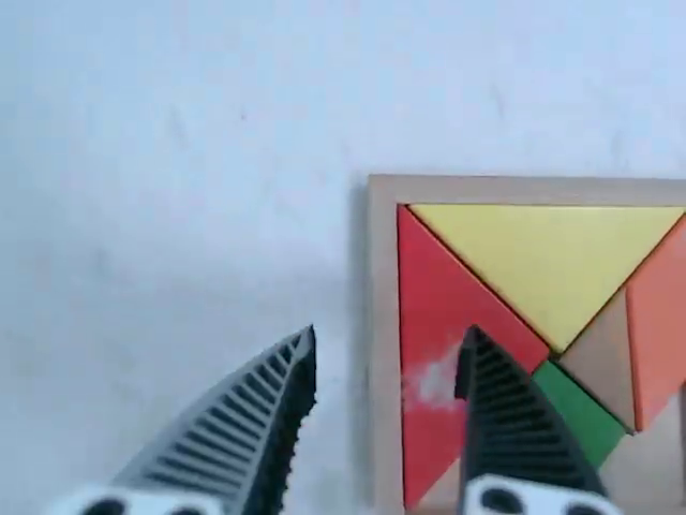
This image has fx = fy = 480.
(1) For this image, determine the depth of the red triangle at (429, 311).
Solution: 156 millimetres
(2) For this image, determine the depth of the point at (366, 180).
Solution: 170 millimetres
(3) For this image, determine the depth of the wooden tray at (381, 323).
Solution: 155 millimetres
